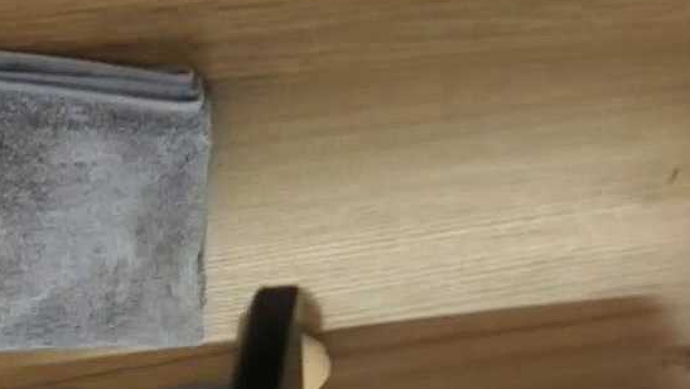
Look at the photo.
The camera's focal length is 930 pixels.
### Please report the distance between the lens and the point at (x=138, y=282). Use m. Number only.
0.488

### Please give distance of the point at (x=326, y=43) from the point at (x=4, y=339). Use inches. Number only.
9.3

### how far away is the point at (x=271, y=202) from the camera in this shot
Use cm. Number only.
48.2

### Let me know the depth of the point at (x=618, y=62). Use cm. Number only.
44.6

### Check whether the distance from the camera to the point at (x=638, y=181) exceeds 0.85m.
no

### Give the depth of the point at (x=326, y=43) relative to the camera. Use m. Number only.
0.430

